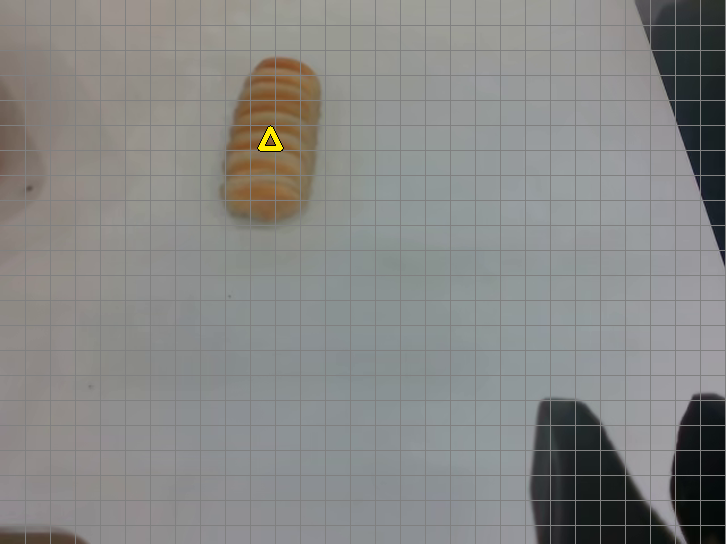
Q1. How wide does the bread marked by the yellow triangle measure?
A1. 0.064 m

